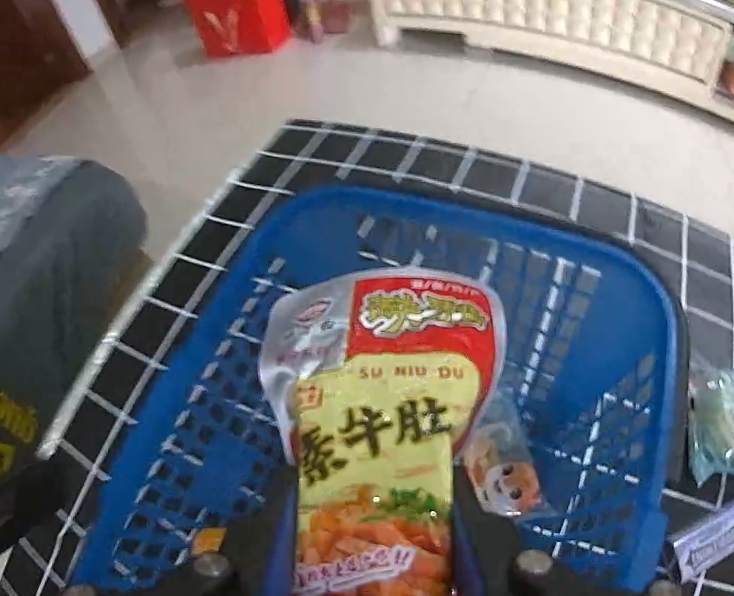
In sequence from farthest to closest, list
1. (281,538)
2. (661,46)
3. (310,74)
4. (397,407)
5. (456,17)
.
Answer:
(310,74) → (456,17) → (661,46) → (397,407) → (281,538)

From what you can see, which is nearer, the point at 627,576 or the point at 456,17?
the point at 627,576

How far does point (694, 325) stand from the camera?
0.269m

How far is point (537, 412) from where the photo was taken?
0.247 m

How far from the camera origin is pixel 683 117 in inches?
43.14

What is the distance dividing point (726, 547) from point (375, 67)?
1.545 meters

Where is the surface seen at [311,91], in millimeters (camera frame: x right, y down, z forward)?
(-177, -679, 1364)

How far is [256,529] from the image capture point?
82 millimetres

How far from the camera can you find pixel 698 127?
106.3 centimetres

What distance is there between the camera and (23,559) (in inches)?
9.21

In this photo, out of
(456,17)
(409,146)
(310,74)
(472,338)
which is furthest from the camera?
(310,74)

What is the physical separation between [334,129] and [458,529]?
1.403 ft

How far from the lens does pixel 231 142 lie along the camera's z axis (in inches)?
50.10

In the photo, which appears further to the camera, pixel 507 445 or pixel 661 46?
pixel 661 46

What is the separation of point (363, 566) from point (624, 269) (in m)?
0.143

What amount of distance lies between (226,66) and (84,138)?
67.3cm

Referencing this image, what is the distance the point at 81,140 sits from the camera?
1.584 meters

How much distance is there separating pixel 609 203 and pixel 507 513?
281 mm

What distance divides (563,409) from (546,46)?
1410mm

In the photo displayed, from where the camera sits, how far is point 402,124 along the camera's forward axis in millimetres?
1178

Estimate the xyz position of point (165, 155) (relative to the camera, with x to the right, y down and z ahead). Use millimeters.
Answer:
(-645, -479, 1319)

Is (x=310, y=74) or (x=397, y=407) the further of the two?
(x=310, y=74)

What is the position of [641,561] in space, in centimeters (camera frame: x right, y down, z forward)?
(8.1, 7.3, 9.7)
